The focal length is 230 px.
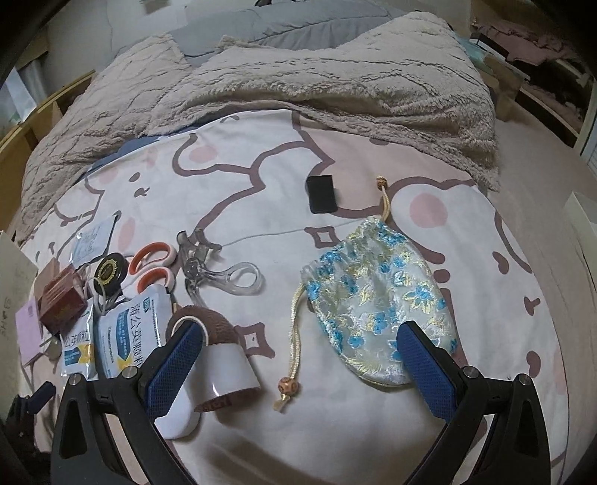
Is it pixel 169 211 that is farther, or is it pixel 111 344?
pixel 169 211

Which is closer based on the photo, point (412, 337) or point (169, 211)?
point (412, 337)

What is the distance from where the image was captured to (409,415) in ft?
0.35

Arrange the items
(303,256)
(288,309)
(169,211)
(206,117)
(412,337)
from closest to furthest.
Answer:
(412,337)
(288,309)
(303,256)
(169,211)
(206,117)

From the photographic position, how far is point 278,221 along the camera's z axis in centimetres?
20.0

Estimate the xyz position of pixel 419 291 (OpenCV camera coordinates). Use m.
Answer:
(0.079, 0.023, 0.139)

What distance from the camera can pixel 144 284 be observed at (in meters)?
0.17

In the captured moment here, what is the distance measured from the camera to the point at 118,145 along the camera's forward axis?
386 millimetres

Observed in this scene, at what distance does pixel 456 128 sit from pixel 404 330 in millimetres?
282

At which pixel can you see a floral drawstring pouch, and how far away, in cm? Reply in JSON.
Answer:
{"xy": [377, 294], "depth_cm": 14.5}

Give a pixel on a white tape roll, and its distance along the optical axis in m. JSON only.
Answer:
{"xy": [227, 369], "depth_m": 0.105}

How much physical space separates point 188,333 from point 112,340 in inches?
4.52

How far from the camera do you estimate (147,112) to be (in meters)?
0.39

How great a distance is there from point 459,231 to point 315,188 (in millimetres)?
140

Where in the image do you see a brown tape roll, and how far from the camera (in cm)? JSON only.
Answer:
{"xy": [209, 320], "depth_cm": 12.6}

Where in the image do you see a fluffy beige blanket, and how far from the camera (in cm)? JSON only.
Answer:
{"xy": [298, 86], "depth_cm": 25.4}

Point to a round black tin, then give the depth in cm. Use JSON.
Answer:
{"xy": [109, 274], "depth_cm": 16.9}

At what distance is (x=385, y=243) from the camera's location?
0.16 metres

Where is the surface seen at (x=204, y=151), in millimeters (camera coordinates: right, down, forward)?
(-133, -147, 276)

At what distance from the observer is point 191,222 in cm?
21.1

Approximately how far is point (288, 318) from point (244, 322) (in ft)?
0.10

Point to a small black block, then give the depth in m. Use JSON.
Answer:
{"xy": [322, 194], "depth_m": 0.200}

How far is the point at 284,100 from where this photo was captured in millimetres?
273
